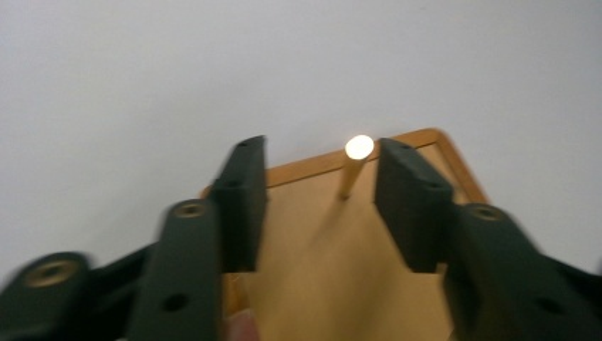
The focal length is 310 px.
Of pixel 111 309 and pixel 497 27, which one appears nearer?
pixel 111 309

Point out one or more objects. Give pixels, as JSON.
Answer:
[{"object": "thin upright peg", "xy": [352, 169]}]

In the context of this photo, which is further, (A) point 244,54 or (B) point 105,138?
(A) point 244,54

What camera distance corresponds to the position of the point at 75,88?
170 millimetres

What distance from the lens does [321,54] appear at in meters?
0.198

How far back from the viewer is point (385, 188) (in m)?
0.099

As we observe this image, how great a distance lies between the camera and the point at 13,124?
0.515ft

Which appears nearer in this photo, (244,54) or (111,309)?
(111,309)

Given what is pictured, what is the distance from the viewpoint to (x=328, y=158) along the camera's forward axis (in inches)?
5.56

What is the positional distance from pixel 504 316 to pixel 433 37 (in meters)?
0.207

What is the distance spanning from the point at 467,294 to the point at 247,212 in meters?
0.054

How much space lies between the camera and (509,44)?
21.4 cm

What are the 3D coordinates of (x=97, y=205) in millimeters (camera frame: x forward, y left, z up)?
(142, 95, -16)

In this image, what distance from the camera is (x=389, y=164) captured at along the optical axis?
96 millimetres

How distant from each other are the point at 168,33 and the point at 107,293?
179mm

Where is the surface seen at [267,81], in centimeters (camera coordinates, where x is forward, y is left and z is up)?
(18.4, 2.0, 5.3)

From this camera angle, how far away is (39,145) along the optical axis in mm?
153
